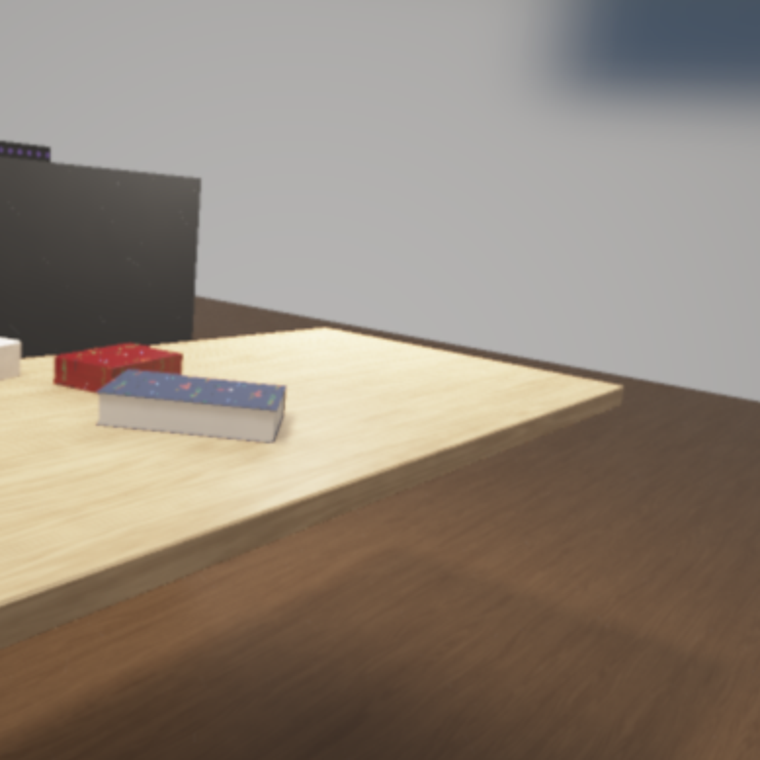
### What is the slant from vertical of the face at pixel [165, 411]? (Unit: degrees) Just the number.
1

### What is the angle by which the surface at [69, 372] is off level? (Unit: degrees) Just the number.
89

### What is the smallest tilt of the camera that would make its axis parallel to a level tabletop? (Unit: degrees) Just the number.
11

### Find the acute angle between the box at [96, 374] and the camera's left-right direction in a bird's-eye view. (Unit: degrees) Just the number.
69

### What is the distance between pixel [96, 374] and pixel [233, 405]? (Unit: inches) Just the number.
8

